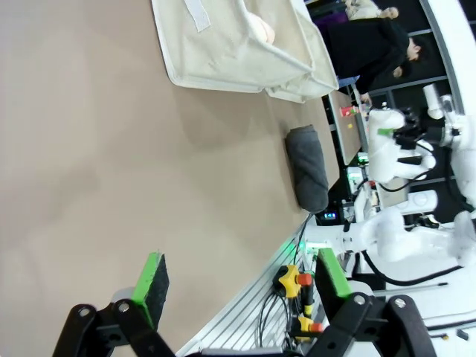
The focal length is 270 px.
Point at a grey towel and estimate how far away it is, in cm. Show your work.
Position in the image: (308, 167)
Edge pixels: (298, 127), (317, 212)
Size in the image = √((317 - 298)² + (212 - 127)²) = 87 px
Physical size ≈ 21.0 cm
Depth = focal length × physical size / size in the image = 270 × 21.0 / 87 = 65.2 cm
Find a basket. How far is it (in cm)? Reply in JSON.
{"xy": [222, 52], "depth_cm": 30.8}
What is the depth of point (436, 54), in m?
2.97
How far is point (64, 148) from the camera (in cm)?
21.0
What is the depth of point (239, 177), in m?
0.45
